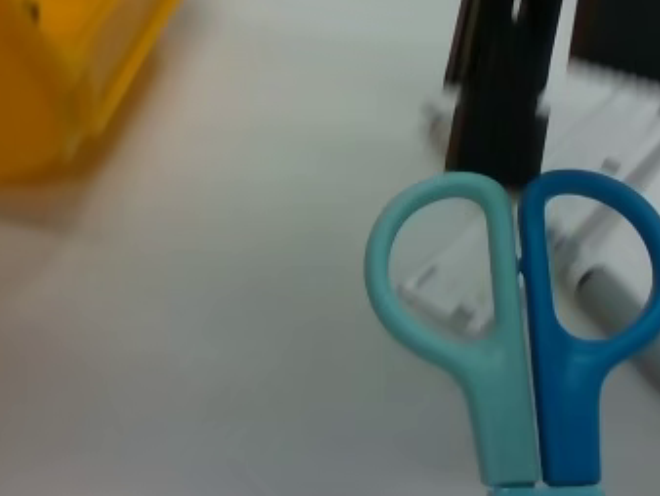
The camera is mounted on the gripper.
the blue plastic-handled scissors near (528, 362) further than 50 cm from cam no
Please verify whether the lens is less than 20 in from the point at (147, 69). yes
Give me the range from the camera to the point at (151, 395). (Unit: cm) about 32.3 cm
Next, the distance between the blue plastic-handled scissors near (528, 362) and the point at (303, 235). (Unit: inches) about 6.7 in
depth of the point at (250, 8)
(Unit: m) about 0.470 m
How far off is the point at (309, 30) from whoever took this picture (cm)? about 46.0 cm
